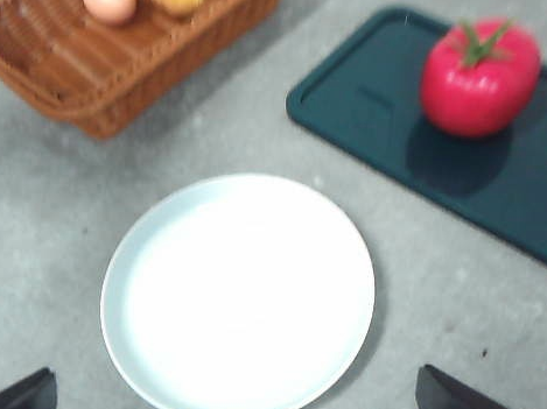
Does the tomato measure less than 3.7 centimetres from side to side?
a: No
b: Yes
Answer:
a
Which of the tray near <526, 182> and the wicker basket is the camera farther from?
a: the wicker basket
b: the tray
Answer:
a
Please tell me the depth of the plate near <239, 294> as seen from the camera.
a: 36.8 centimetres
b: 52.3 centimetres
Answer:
a
